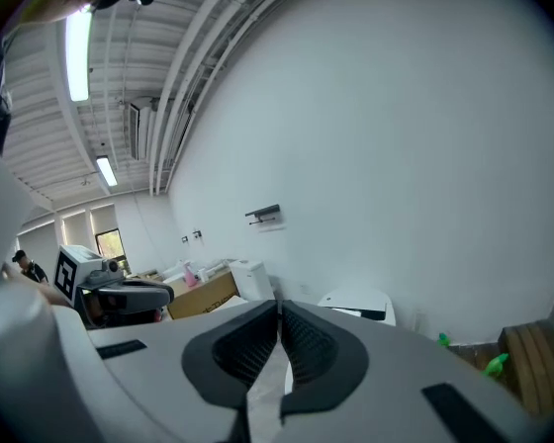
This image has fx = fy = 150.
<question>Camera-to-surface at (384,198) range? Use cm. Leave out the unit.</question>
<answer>58.5</answer>
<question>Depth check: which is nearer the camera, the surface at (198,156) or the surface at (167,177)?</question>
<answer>surface at (198,156)</answer>
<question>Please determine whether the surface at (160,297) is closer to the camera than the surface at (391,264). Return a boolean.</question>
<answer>True</answer>
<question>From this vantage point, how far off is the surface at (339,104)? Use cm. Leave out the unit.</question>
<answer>61.1</answer>
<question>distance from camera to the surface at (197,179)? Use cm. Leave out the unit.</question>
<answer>196.3</answer>
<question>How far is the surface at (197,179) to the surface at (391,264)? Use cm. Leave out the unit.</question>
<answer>231.1</answer>
